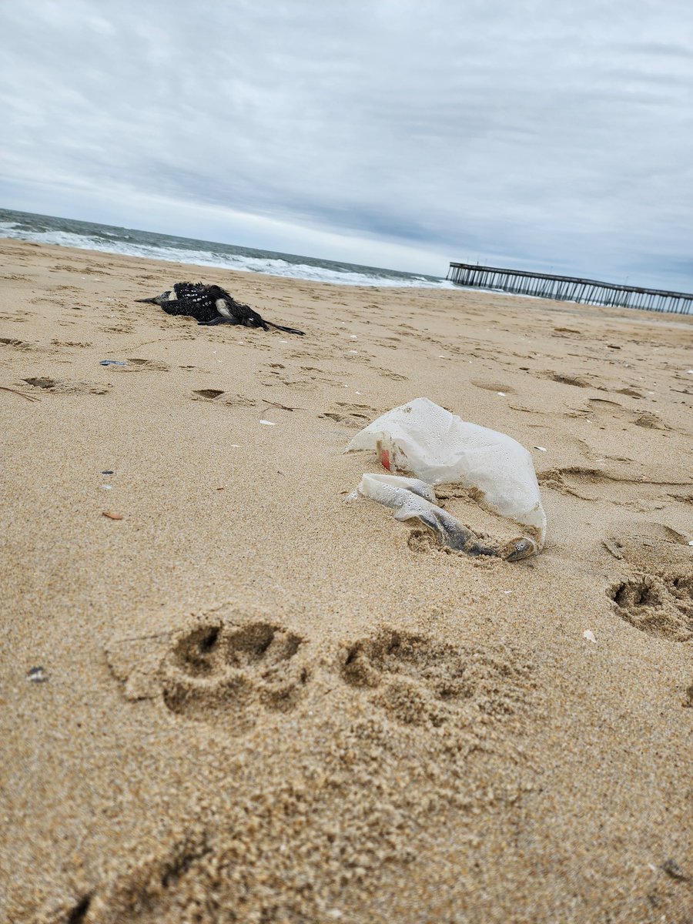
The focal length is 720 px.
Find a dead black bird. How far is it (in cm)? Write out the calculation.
Pixel: (212, 306)
Edges: (137, 299), (303, 333)
Span in the image = √((303 - 137)² + (333 - 299)²) = 169 px
Physical span ≈ 62.0 cm
Distance = focal length · physical span / span in the image = 720 · 62.0 / 169 = 264.1 cm
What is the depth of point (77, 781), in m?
0.686
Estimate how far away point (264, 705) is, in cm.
78.2
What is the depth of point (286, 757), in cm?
72.6
